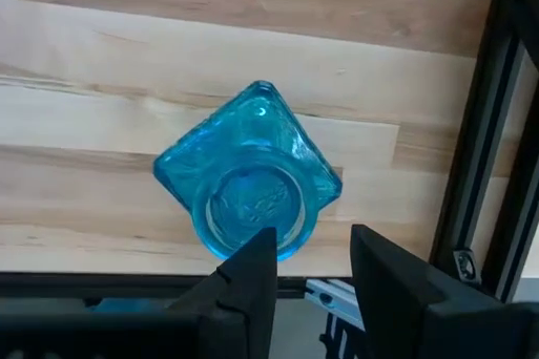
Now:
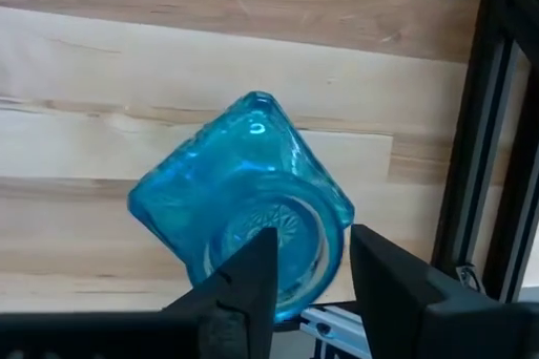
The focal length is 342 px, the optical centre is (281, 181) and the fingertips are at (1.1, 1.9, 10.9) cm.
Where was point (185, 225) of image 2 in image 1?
[196, 188]
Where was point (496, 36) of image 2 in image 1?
[505, 31]
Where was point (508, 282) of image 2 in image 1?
[506, 273]
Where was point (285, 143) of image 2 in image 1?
[281, 124]
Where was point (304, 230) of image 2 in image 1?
[288, 196]
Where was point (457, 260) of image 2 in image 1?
[456, 245]
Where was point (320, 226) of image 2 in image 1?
[301, 192]
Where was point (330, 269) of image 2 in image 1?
[306, 227]
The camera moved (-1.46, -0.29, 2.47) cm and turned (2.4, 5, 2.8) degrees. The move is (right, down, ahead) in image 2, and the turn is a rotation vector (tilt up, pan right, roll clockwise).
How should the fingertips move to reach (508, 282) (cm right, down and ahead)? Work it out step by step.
In image 1: (506, 273)
Lens distortion: small
Corrected for the turn = (506, 273) rotated by (-2.4, -5, -2.8) degrees = (472, 273)
Disparity in x = 472 - 508 = -36 px
Pixels from centre = 472 - 281 = 191 px
Depth = (focal length * move right - pixels from centre * move ahead) / disparity = (342 * (-1.46) - 191 * 2.47) / (-36) = (-499.32 - 471.77) / (-36) = -971.09 / (-36) = 27.0 cm
Right of the camera ~ 18.1 cm
Down from the camera ~ 8.1 cm
From the fingertips = (right, down, depth) - fingertips = (18.1, 8.1, 27.0) - (1.1, 1.9, 10.9) = (17.0, 6.2, 16.1) cm
Would closing now pinch that exact spot? no
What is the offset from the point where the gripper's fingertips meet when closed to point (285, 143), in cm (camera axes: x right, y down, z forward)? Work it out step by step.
In image 1: (281, 124)
Lens distortion: small
Corrected for the turn = (281, 124) rotated by (-2.4, -5, -2.8) degrees = (249, 139)
Disparity in x = 249 - 285 = -36 px
Pixels from centre = 249 - 281 = -32 px
Depth = (focal length * move right - pixels from centre * move ahead) / disparity = (342 * (-1.46) - (-32) * 2.47) / (-36) = (-499.32 - (-79.04)) / (-36) = -420.28 / (-36) = 11.7 cm
Right of the camera = (x - centre x) * depth / focal length = (285 - 281) * 11.7 / 342 = 0.1 cm
Down from the camera = (y - centre y) * depth / focal length = (143 - 181) * 11.7 / 342 = -1.3 cm
From the fingertips = (right, down, depth) - fingertips = (0.1, -1.3, 11.7) - (1.1, 1.9, 10.9) = (-1.0, -3.2, 0.8) cm
Would closing now pinch that exact spot? no
